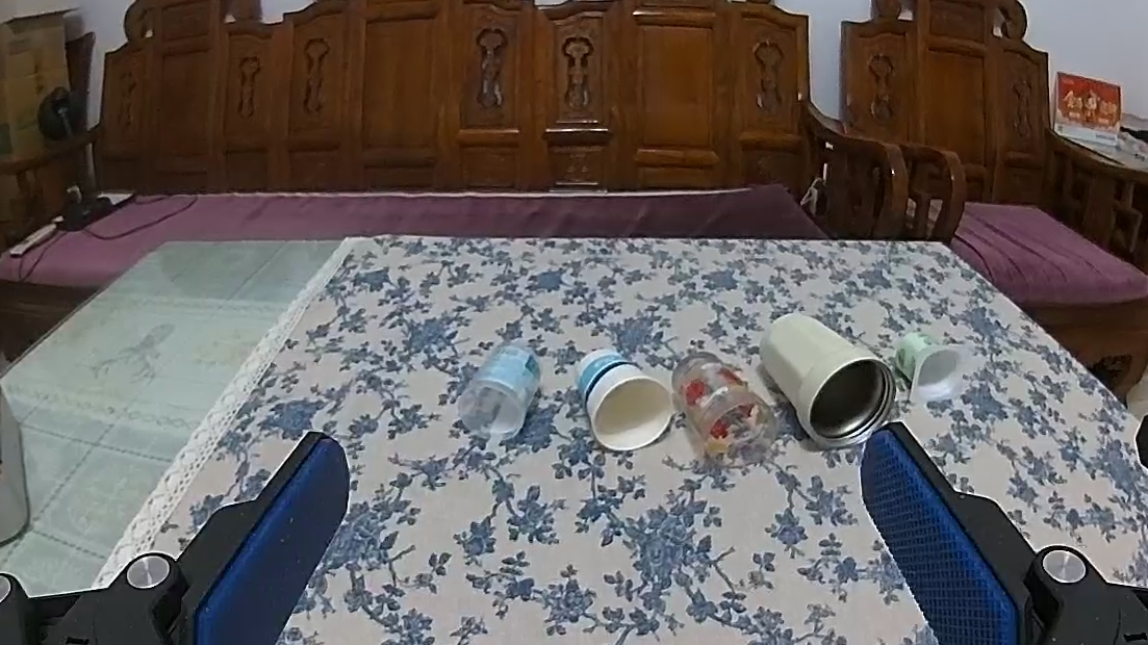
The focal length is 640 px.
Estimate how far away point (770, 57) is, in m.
1.577
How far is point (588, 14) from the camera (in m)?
1.559
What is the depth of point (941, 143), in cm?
160.5
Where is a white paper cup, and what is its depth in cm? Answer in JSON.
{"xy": [628, 403], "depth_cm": 53.2}
